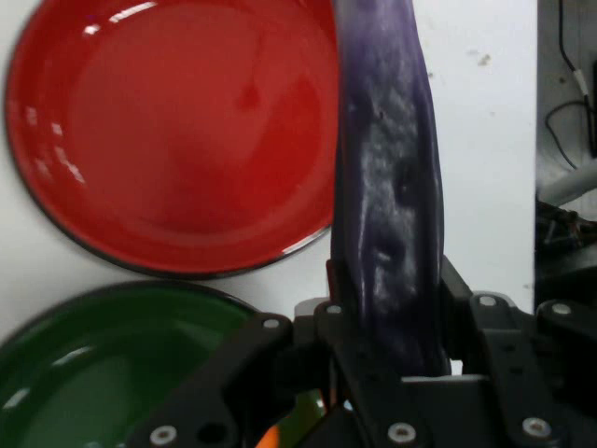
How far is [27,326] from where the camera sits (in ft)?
1.045

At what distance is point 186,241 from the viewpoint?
364mm

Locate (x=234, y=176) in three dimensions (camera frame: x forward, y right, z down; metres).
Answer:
(0.382, -0.044, -0.032)

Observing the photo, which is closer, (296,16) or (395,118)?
(395,118)

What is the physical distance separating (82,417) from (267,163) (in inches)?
7.64

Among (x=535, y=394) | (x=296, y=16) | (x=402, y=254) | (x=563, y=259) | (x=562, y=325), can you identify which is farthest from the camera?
(x=563, y=259)

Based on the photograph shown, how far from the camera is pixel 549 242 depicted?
0.793 metres

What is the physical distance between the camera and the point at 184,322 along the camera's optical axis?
1.128 ft

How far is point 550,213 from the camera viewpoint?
810 mm

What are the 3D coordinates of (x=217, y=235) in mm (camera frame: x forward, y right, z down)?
(368, -53, 8)

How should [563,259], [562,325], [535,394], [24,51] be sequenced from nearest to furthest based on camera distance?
[535,394]
[562,325]
[24,51]
[563,259]

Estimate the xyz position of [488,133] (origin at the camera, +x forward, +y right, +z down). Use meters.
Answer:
(0.423, 0.141, -0.067)

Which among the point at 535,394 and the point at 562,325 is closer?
the point at 535,394

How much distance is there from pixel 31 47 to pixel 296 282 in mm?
227

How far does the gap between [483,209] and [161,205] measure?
8.88 inches

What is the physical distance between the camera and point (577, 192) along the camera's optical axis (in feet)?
3.360

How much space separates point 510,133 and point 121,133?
0.281 metres

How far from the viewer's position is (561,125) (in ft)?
3.894

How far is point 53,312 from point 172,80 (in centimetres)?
17.3

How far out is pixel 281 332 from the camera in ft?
0.469

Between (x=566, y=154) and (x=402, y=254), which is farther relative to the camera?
(x=566, y=154)

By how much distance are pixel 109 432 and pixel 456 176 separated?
0.284 m

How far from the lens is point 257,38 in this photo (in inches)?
16.17
